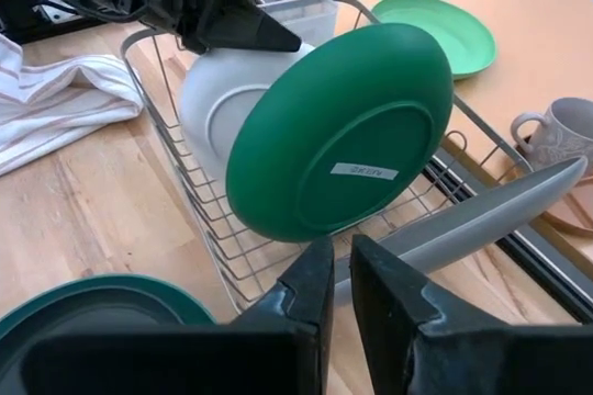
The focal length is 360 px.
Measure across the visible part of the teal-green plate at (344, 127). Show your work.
Real size ≈ 22.5 cm
Edge pixels: (248, 227), (434, 40)
Size in pixels = sqrt((434 - 248)^2 + (227 - 40)^2) = 264 px
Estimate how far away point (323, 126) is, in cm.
26.3
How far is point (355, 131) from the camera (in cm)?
28.2
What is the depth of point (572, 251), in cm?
49.7
